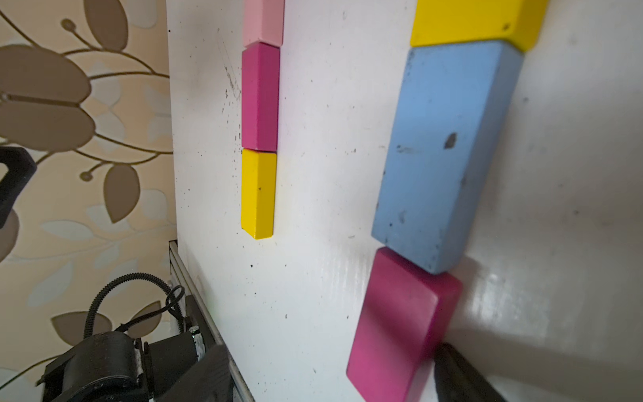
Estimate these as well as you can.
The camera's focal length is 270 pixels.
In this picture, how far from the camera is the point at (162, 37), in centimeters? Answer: 53.8 cm
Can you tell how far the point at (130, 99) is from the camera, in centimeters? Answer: 52.8 cm
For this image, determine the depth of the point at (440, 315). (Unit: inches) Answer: 3.3 in
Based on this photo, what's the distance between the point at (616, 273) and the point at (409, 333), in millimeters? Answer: 55 mm
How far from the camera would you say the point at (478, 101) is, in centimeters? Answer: 6.9 cm
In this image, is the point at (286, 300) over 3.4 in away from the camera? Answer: Yes
